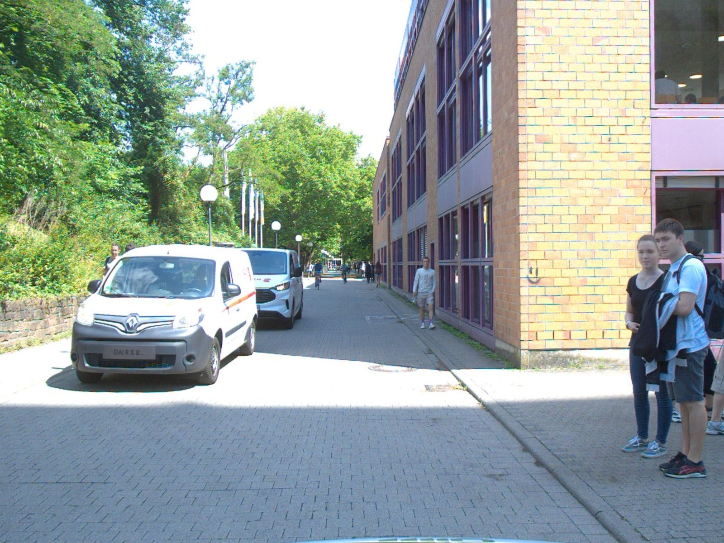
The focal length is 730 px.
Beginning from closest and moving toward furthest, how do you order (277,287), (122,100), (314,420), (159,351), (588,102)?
1. (314,420)
2. (159,351)
3. (588,102)
4. (277,287)
5. (122,100)

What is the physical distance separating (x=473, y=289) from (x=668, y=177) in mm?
5346

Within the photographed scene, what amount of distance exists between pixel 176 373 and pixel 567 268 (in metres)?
5.67

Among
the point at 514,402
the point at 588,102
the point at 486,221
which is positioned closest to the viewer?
the point at 514,402

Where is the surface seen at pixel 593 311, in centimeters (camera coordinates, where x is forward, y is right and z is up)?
(1067, 343, -56)

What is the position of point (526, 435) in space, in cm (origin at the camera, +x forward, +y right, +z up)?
(672, 152, -145)

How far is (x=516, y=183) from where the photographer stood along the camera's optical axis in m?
10.9

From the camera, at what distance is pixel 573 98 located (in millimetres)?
10665

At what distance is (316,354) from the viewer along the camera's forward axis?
13.2m

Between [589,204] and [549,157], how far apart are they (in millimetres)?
891

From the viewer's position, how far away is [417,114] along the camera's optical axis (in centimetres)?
2702

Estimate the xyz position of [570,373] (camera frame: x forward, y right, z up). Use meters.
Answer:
(10.33, 2.98, -1.39)

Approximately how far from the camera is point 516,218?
1089 cm

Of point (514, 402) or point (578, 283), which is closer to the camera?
point (514, 402)

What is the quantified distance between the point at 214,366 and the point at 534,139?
5486 millimetres

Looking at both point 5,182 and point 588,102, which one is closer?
point 588,102

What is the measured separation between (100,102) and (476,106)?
28.6 metres

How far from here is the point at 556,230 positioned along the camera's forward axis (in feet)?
34.9

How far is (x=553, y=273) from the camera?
1064 centimetres

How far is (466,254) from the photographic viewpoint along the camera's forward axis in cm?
1635

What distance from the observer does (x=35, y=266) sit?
14.3m

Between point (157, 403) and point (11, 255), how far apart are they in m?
8.01
